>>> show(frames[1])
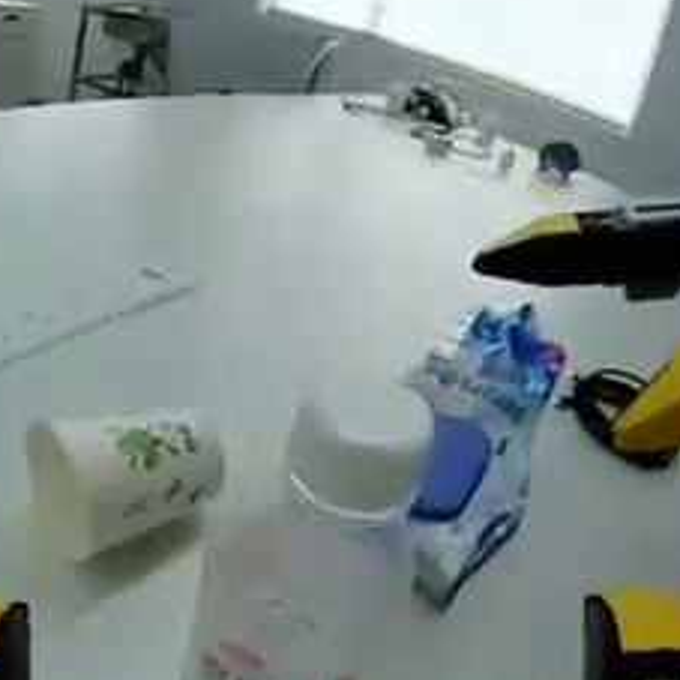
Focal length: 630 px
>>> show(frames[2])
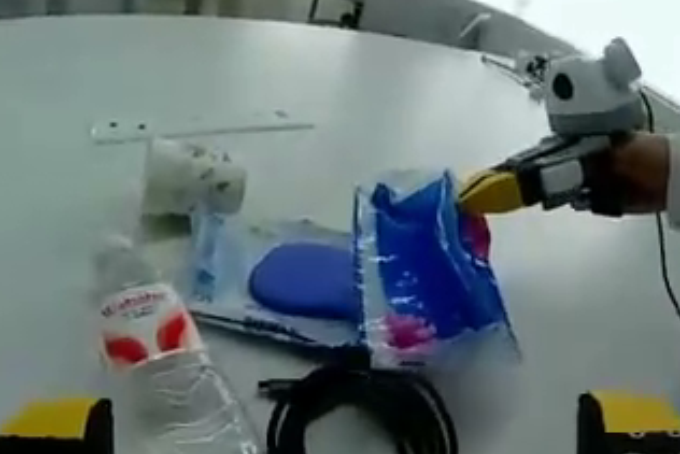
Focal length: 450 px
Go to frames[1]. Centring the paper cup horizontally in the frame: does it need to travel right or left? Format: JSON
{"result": "right"}

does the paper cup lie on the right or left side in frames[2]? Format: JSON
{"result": "left"}

